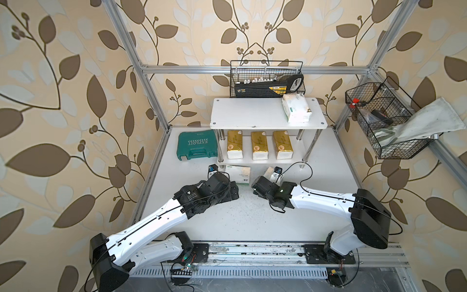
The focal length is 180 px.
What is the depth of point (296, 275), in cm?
70.9
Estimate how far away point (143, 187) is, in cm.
101.0
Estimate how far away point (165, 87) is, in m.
1.035
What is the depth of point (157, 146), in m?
1.192
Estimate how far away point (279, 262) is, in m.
0.743
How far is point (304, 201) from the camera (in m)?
0.551
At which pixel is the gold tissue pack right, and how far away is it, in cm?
(283, 149), 93.3 cm
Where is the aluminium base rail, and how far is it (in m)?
(225, 260), 0.740 m
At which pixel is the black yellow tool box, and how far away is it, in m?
(274, 86), 0.827 m
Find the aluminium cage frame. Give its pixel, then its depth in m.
(148, 73), 0.966 m
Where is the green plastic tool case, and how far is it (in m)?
(198, 144), 1.070 m
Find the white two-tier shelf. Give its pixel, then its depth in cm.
(248, 115), 79.6 cm
